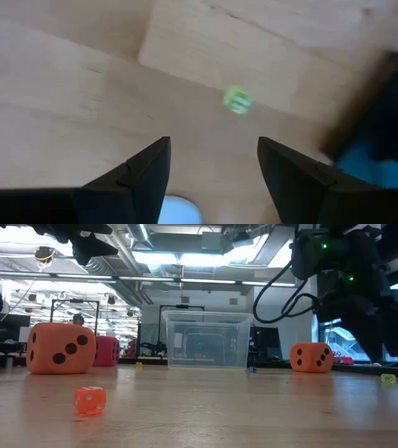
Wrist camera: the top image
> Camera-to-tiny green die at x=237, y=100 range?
I'd say 15.0 cm.
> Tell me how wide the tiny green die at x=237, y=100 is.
1.7 cm
